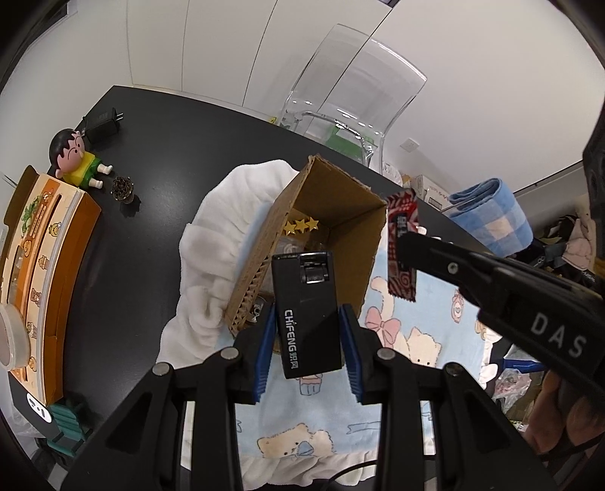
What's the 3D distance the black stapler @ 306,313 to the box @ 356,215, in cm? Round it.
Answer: 22
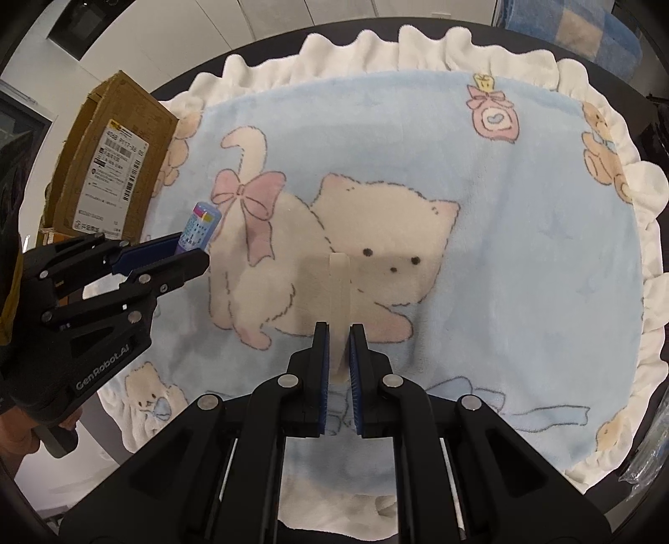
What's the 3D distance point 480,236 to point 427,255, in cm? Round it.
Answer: 5
